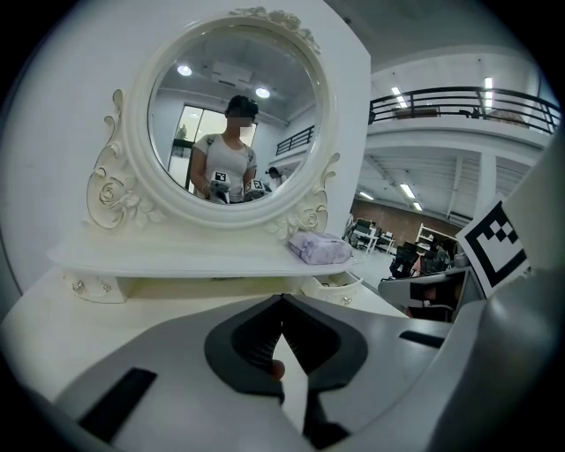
> Tell me which of point (x=329, y=139) and point (x=332, y=206) is more distant from the lens.
I'd go with point (x=332, y=206).
> Which object, point (x=372, y=285) or point (x=290, y=222), has more distance to the camera?
Point (x=372, y=285) is further.
> Compute the depth of point (x=395, y=203) in camera coordinates.
Looks like 405.9 cm.
